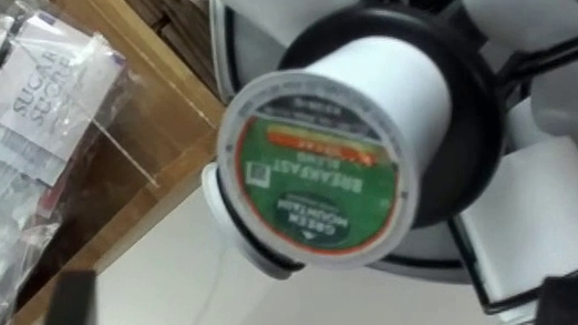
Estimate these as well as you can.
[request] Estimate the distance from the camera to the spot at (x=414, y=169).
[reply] Roughly 7.3 in
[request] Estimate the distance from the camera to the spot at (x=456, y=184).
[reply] Roughly 9.0 in
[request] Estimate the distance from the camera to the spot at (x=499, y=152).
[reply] Roughly 8.8 in
